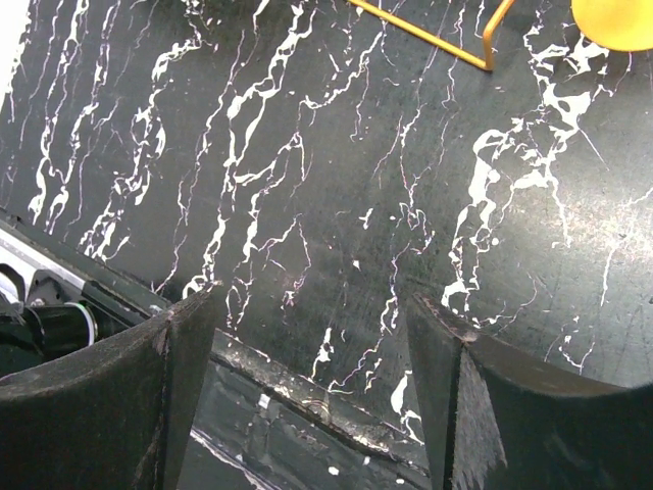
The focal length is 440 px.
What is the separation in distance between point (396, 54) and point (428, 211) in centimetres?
12.1

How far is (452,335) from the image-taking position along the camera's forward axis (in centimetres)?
10.1

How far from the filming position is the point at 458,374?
92 millimetres

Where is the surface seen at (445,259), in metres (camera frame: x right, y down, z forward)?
(0.081, 0.010, 0.301)

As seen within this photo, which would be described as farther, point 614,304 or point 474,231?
point 474,231

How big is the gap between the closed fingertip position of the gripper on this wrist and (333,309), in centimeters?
18.8

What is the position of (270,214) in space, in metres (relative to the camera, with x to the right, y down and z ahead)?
(-0.046, -0.025, 0.365)

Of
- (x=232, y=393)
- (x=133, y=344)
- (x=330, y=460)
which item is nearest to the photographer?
(x=133, y=344)

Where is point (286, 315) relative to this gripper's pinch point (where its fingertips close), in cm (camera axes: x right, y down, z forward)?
(-2.6, 3.7, 20.2)

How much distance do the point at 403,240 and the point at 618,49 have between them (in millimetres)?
176

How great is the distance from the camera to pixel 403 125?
1.053 ft

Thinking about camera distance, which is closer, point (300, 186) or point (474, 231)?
point (474, 231)

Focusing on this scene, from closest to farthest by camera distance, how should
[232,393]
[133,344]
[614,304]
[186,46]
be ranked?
[133,344] → [614,304] → [232,393] → [186,46]

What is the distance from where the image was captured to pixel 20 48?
537 mm

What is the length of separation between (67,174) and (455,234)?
16.46 inches

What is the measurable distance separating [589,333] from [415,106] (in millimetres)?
188

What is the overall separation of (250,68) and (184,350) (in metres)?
0.323

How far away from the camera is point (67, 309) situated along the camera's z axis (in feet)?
1.375

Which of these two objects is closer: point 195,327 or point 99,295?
point 195,327

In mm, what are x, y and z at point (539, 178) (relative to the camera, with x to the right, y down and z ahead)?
(136, -43, 280)

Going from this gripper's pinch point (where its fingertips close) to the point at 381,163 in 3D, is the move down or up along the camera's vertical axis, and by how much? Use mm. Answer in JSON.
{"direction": "up", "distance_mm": 79}

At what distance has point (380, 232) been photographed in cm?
32.3

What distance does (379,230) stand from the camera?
32.3 cm

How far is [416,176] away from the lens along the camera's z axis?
0.314 m

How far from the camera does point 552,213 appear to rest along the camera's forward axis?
0.275m

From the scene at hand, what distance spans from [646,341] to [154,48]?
0.472 m

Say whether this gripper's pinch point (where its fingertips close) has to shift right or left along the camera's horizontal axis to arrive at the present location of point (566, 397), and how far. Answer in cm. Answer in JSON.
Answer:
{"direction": "right", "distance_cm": 3.4}
